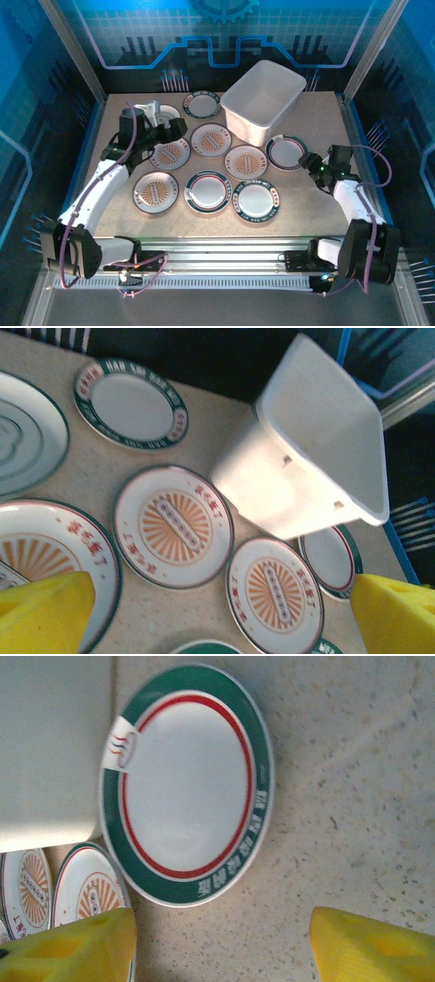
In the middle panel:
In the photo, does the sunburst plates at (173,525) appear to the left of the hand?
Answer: yes
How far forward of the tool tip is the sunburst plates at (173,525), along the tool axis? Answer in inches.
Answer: about 9.4 inches
